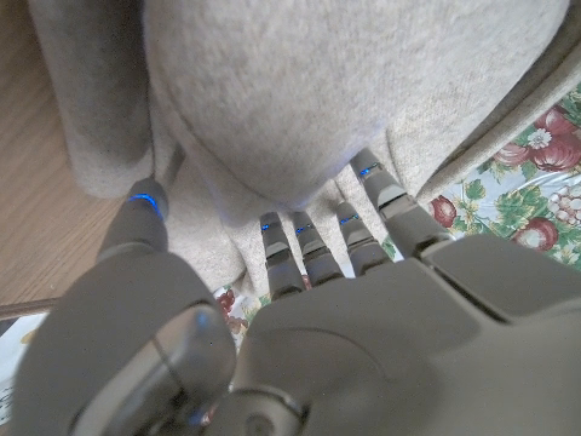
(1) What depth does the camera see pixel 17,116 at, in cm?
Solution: 12.2 centimeters
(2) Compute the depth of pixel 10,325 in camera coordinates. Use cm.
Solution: 20.6 centimeters
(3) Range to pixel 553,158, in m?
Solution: 0.510 meters
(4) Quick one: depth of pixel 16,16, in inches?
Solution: 4.0 inches
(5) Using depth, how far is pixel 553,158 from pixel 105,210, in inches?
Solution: 27.1 inches
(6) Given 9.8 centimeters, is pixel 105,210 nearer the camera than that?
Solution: Nope
